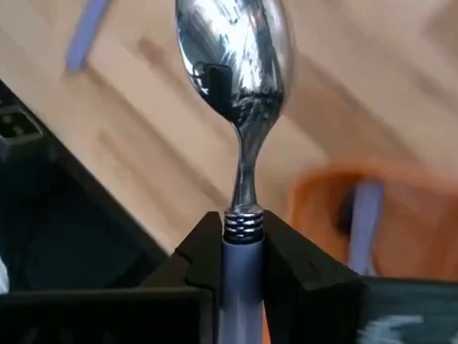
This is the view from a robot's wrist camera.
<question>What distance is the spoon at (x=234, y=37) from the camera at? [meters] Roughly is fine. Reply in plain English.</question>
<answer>About 0.09 meters.</answer>
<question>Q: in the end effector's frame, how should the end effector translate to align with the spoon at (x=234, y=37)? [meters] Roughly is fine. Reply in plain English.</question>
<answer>Shift it 0.00 meters left and 0.06 meters up.</answer>
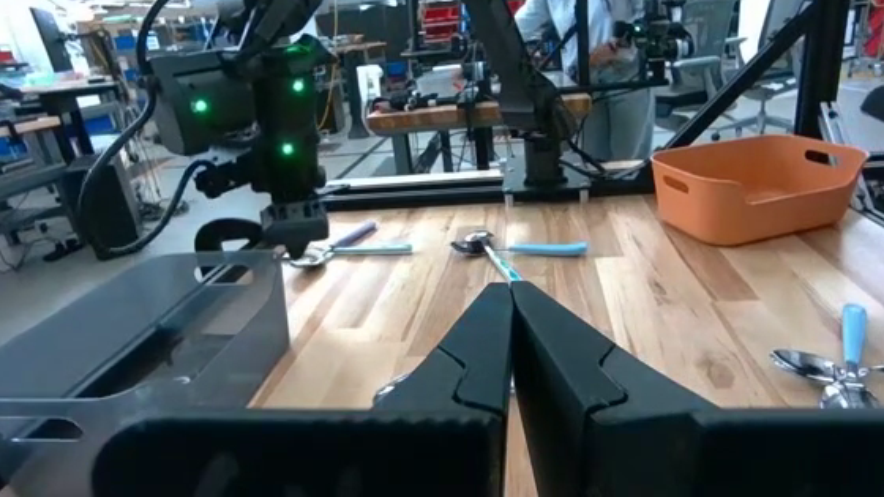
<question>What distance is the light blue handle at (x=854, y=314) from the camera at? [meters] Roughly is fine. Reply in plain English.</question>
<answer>About 0.39 meters.</answer>
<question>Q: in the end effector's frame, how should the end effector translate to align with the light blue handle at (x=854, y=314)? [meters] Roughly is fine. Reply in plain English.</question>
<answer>Shift it 0.29 meters right and 0.15 meters down.</answer>
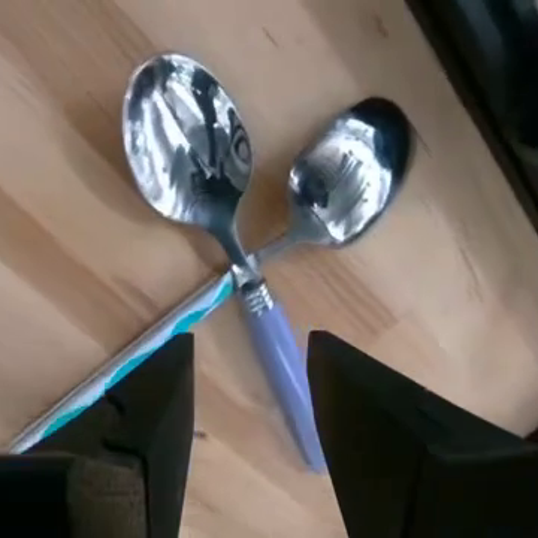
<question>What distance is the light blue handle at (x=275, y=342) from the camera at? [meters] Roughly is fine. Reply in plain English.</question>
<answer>About 0.17 meters.</answer>
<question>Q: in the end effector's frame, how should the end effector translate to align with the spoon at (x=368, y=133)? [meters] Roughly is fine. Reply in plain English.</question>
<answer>Shift it 0.04 meters right and 0.04 meters up.</answer>
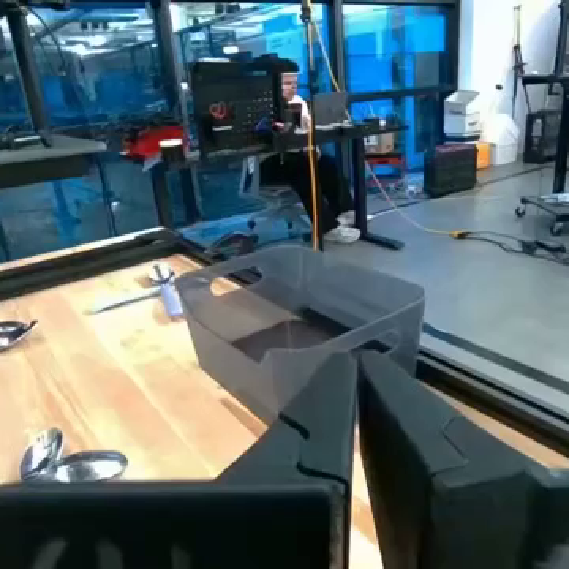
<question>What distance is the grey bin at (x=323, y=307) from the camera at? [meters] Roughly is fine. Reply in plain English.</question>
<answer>About 0.50 meters.</answer>
